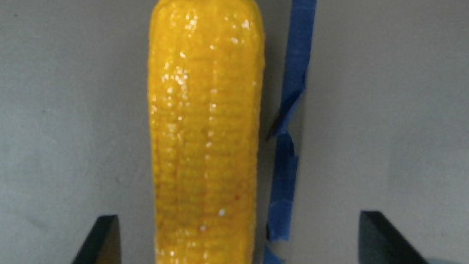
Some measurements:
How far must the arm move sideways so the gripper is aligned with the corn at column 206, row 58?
The off-center distance of the corn from the gripper centerline is 1.2 cm left.
